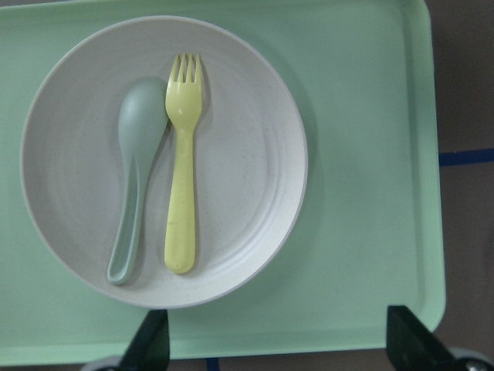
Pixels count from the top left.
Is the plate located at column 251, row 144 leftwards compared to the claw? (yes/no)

yes

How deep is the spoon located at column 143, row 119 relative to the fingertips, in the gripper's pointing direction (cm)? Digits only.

10.3

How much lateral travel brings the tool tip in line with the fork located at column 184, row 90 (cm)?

5.9 left

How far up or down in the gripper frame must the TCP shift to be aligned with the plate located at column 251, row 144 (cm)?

7.7 up

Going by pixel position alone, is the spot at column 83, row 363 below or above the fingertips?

below

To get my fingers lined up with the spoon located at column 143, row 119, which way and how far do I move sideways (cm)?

8.7 left

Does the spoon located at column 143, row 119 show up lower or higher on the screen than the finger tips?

higher

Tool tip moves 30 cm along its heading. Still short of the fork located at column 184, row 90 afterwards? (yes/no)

no

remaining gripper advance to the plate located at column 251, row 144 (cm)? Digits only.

11.7

